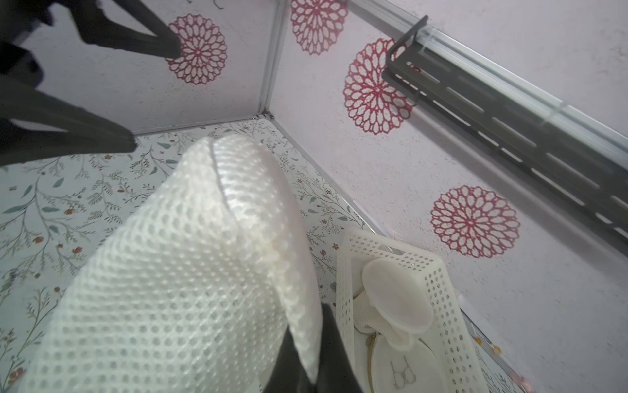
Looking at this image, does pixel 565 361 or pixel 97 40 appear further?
pixel 565 361

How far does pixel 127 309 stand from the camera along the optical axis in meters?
0.09

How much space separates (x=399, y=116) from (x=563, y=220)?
368 mm

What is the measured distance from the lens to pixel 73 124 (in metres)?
0.12

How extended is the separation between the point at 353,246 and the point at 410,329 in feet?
0.61

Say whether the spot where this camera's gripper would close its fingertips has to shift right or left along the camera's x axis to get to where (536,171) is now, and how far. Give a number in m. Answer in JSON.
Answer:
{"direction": "right", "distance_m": 0.357}

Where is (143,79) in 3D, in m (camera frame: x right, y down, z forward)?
(-0.435, -0.272, 0.564)

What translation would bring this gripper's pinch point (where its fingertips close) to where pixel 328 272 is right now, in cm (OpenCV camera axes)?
(3.9, 12.1, 41.0)

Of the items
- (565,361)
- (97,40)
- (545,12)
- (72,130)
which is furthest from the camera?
(565,361)

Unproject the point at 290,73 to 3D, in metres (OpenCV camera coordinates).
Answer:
(-0.072, -0.374, 0.737)

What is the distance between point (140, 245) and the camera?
78 mm

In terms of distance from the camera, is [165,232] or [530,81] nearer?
[165,232]

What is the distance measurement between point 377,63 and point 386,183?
0.962 feet

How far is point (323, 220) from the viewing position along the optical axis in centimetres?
59.5

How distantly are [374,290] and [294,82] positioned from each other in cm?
63.4

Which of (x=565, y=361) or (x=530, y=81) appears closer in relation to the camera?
(x=530, y=81)

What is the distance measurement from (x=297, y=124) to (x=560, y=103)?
0.64m

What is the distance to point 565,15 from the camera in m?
0.33

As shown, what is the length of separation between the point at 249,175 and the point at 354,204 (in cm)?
64.5

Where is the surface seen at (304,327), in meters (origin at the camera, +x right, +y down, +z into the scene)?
(-0.002, 0.038, 0.067)

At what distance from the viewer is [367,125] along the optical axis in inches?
24.16

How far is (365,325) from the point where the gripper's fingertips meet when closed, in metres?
0.40

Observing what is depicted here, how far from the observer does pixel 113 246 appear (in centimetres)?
8.1

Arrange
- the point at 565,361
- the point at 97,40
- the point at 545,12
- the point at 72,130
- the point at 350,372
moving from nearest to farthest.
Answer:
1. the point at 350,372
2. the point at 72,130
3. the point at 97,40
4. the point at 545,12
5. the point at 565,361

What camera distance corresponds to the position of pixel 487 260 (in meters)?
0.52

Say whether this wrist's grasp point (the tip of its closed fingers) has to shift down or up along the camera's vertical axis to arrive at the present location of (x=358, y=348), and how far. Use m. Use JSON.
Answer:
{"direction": "down", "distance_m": 0.228}

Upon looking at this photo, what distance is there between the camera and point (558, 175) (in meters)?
0.32
